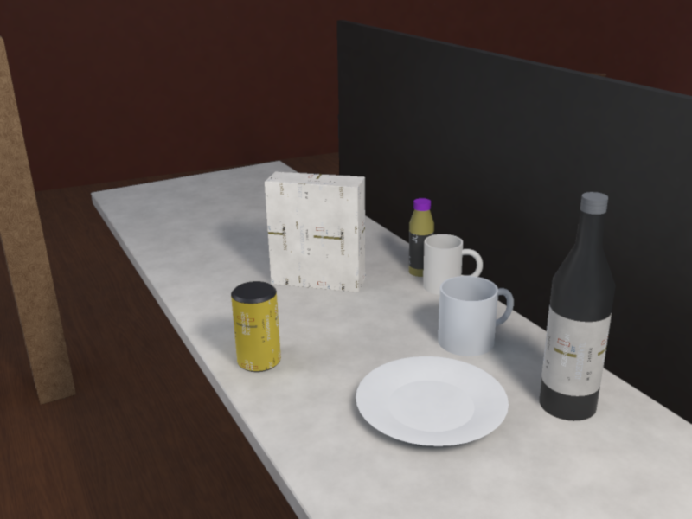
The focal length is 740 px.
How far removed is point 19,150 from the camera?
6.916 feet

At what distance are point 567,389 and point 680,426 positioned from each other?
156 mm

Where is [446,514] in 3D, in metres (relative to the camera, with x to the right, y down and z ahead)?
(0.113, 0.286, 0.830)

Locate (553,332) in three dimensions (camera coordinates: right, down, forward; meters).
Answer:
(0.266, 0.094, 0.949)

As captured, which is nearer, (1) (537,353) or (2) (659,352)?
(1) (537,353)

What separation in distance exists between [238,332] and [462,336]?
0.334 meters

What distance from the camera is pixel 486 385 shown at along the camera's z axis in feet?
3.387

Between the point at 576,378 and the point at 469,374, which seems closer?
the point at 576,378

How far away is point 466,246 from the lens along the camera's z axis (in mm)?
1676

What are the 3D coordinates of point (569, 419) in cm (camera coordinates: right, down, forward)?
(29.5, 21.1, 97.8)

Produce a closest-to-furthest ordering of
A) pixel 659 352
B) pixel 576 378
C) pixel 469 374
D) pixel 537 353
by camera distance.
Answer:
1. pixel 576 378
2. pixel 469 374
3. pixel 537 353
4. pixel 659 352

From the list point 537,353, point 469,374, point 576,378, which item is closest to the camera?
point 576,378

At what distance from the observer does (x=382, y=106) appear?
1873mm

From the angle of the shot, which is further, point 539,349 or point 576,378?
point 539,349

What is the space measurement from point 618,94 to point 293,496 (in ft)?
2.673

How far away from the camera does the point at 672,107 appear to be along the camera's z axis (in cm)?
111.7

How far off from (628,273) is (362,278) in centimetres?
46.1

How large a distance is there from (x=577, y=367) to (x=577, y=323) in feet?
0.206

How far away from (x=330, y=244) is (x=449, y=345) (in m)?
0.293

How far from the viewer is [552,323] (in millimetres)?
948

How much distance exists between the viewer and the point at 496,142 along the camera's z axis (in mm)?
1502

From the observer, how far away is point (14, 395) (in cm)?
247.7

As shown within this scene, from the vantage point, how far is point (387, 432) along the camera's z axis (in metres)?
0.938
